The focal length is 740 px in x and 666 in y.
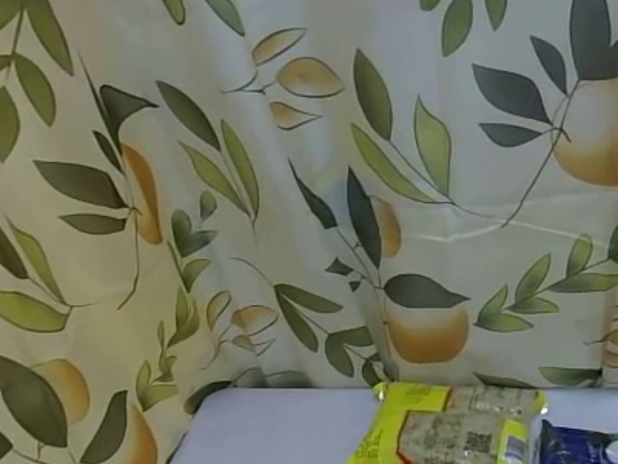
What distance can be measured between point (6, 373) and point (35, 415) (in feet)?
0.171

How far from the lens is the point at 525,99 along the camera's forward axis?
25.23 inches

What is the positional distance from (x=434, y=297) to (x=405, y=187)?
0.449 ft

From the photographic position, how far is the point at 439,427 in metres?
0.727

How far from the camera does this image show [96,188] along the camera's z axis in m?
0.659

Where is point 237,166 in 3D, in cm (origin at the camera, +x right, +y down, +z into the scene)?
(-6.6, -6.9, 73.5)

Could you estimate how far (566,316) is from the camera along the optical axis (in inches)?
29.59

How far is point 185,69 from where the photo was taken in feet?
2.308

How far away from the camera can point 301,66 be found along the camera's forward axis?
706mm

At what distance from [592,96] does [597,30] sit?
0.204 ft

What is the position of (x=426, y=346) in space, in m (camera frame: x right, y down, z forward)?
(0.131, 0.142, 0.806)

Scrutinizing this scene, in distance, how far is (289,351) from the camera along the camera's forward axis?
909 millimetres

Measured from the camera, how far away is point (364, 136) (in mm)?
709

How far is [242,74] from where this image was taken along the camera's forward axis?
67.3 centimetres

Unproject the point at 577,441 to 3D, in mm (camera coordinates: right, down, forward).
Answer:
(261, 227, 681)
